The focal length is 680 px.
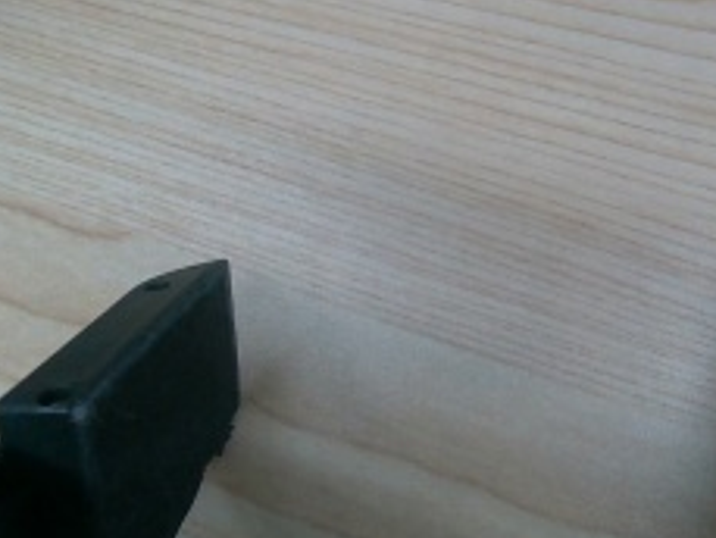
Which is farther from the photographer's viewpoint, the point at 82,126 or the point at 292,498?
the point at 82,126

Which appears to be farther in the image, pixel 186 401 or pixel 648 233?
pixel 648 233

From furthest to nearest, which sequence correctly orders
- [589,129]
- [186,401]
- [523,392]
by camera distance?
[589,129], [523,392], [186,401]

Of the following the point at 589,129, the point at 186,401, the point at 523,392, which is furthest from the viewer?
the point at 589,129

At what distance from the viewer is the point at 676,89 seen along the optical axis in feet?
0.40

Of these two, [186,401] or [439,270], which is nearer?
[186,401]

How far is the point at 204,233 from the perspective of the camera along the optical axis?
119 millimetres

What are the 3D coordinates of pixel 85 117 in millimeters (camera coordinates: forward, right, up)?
(134, -50, 28)

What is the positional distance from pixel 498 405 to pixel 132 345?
2.08 inches

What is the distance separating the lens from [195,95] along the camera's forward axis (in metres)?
0.13

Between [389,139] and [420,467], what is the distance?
59mm

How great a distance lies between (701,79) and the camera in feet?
0.40

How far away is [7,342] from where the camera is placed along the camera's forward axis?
0.11 meters

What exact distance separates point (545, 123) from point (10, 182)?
0.316ft

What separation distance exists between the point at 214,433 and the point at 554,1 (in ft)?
0.35

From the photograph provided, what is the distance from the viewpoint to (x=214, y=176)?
124 mm

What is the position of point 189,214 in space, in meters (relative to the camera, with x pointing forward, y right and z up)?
(0.121, -0.028, 0.009)

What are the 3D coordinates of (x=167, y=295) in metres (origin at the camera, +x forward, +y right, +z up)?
(0.081, -0.021, -0.003)

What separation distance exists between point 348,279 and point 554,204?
0.04 meters

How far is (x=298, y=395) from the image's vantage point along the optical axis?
10.3cm

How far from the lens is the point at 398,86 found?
0.424 feet

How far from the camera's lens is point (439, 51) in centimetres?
13.3
